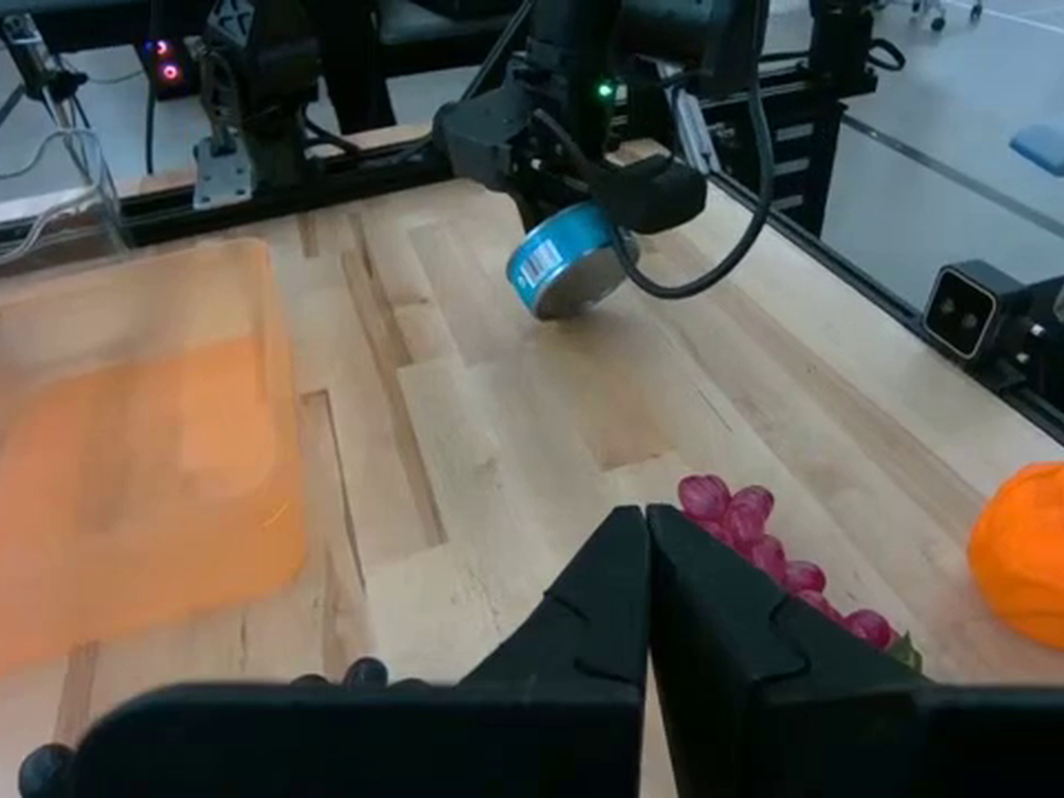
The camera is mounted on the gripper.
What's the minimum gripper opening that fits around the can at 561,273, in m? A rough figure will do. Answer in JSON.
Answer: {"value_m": 0.07}
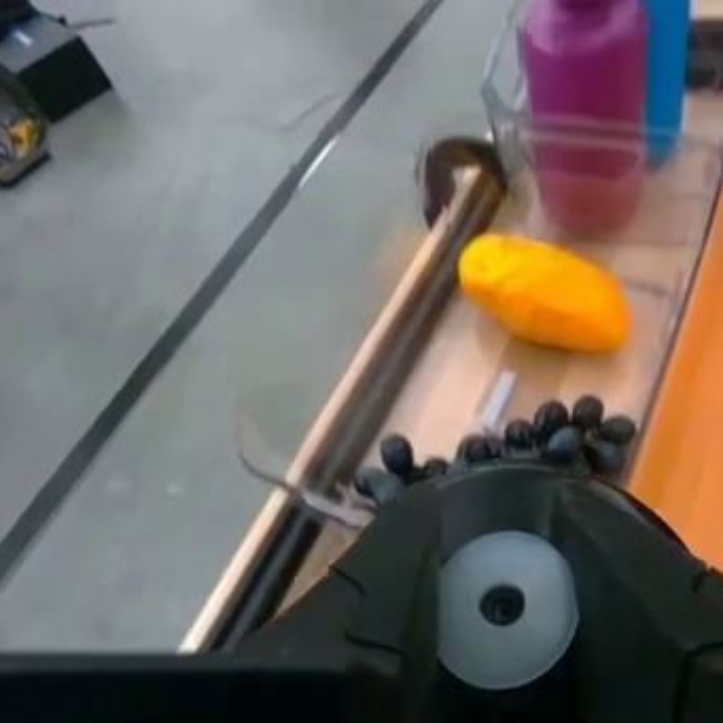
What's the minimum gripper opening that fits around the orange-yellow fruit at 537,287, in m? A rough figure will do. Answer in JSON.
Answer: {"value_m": 0.06}
